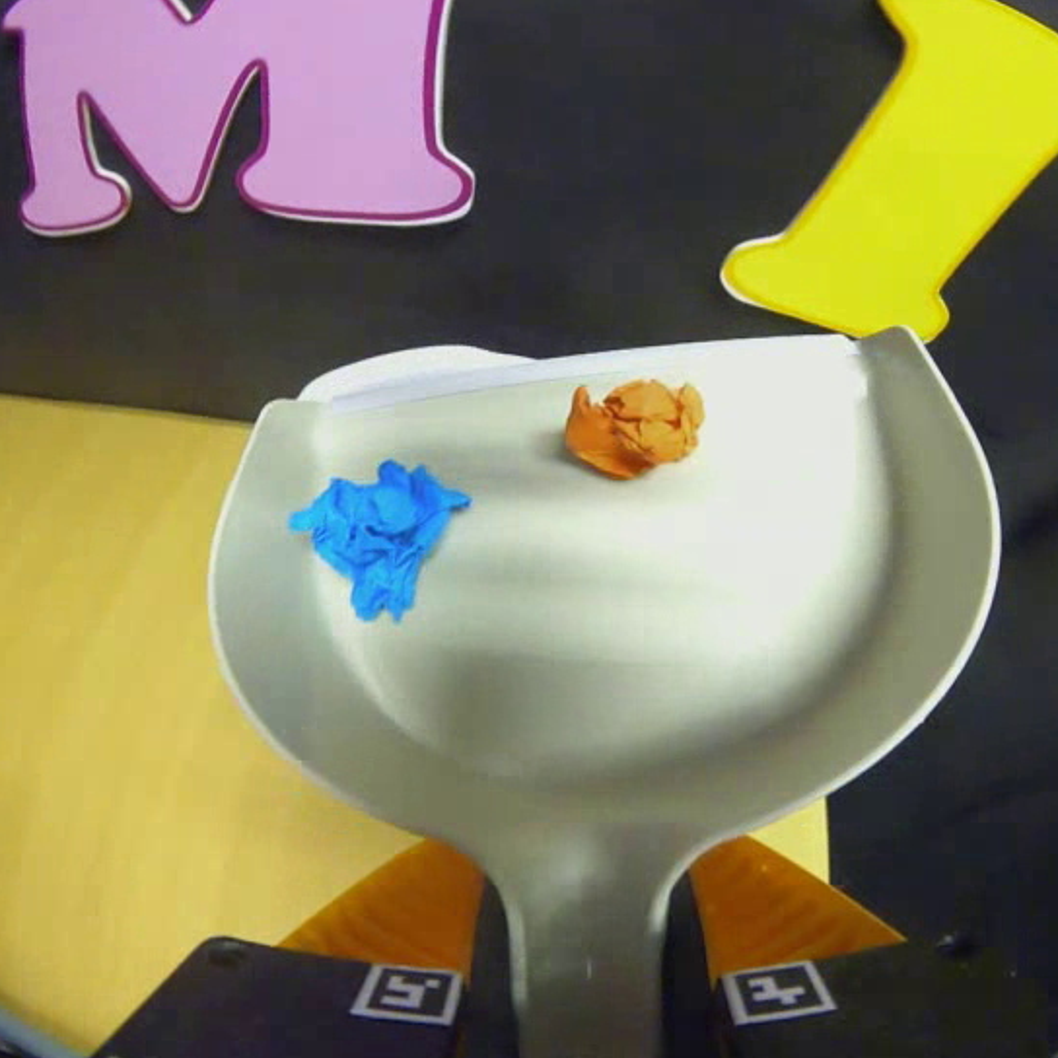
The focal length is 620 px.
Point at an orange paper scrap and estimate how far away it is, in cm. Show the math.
Pixel: (603, 442)
Edge pixels: (566, 428), (697, 428)
Apparent size = 697 − 566 = 131 px
Real size ≈ 3.4 cm
Depth = focal length × real size / apparent size = 620 × 3.4 / 131 = 16.1 cm
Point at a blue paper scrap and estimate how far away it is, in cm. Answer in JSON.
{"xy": [378, 520], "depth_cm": 16.0}
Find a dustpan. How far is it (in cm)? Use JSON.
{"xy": [689, 631], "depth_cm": 14.5}
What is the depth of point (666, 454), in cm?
15.5
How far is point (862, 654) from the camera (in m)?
0.13
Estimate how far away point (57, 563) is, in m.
0.25
